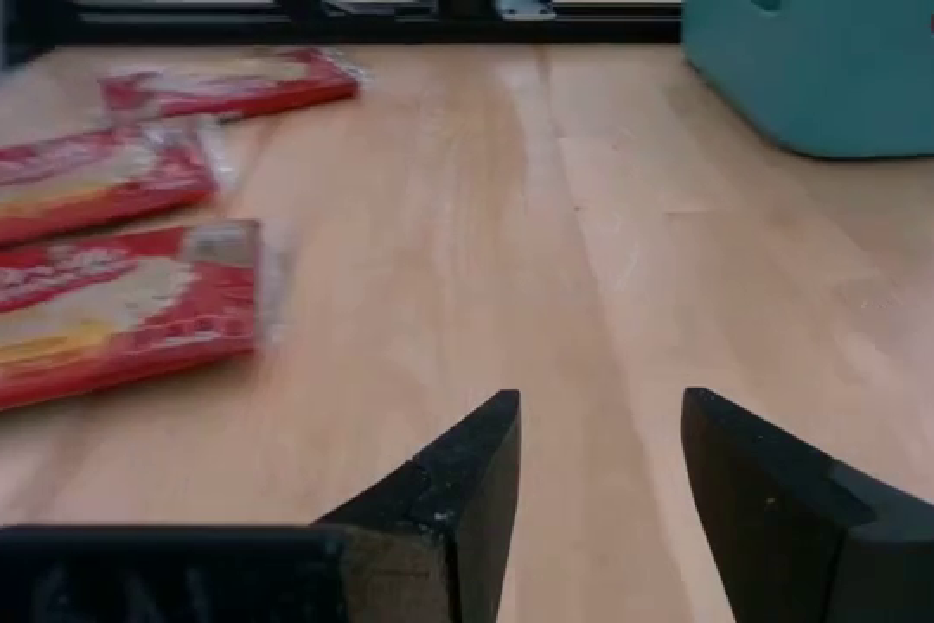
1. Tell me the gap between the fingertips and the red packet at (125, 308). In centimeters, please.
about 19.9 cm
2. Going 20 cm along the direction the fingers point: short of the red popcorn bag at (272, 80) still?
yes
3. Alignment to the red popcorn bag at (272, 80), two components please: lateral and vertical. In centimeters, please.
left by 21.1 cm, up by 7.3 cm
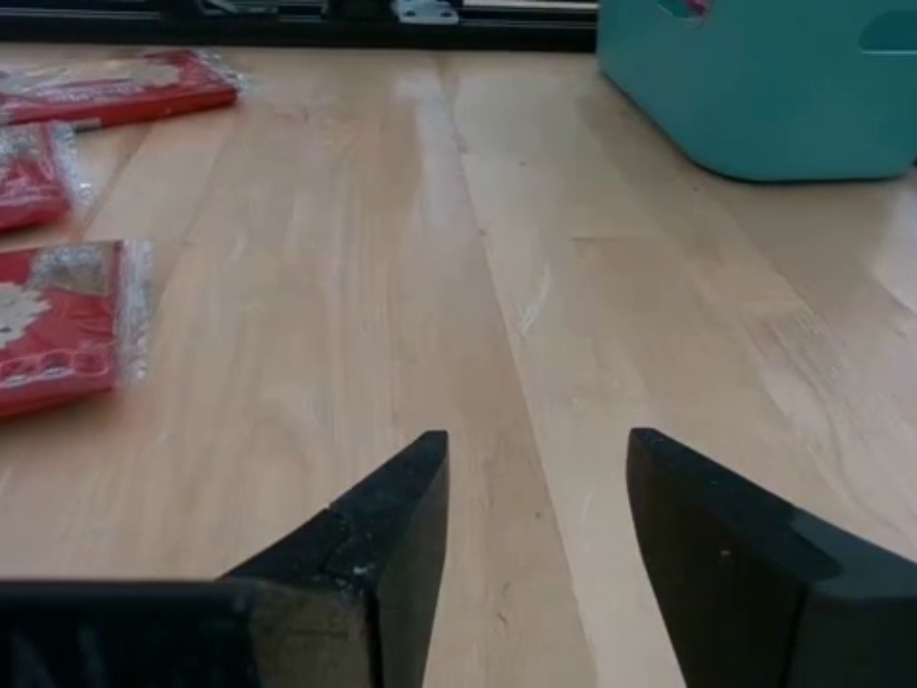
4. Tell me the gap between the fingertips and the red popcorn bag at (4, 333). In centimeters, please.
about 19.9 cm
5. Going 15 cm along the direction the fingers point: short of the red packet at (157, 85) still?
yes
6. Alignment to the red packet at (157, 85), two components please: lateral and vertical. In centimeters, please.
left by 22.0 cm, up by 7.5 cm
